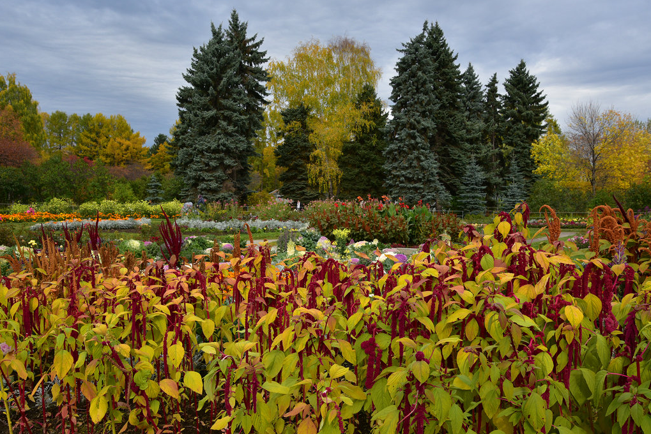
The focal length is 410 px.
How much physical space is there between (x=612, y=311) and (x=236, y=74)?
25143mm

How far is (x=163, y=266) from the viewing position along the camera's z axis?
225 centimetres

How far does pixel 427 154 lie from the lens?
23.9 m

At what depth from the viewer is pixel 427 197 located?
918 inches

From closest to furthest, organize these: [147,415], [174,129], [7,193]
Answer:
[147,415] → [7,193] → [174,129]

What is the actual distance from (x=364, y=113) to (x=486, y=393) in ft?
87.5

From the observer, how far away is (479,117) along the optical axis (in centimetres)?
2922

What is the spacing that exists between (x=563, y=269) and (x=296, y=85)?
26.5 metres

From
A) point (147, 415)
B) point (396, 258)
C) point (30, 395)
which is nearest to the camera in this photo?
point (147, 415)

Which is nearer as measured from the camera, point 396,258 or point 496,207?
point 396,258

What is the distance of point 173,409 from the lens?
1792 millimetres

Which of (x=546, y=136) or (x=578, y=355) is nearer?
(x=578, y=355)

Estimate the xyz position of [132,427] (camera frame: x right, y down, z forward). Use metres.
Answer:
(-0.97, 1.06, 2.02)

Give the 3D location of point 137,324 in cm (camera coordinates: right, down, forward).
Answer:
(-82, 47, 176)

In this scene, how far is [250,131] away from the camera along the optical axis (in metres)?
24.3

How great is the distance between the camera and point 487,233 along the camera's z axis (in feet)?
6.18

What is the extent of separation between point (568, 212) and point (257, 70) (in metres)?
19.0

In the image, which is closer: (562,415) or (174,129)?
(562,415)

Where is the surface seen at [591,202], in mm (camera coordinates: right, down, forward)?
(12148, -675, 19196)

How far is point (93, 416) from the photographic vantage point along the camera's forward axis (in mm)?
1471

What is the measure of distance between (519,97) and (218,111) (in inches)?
832

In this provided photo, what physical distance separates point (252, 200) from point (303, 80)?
846cm

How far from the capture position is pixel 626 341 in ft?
4.26
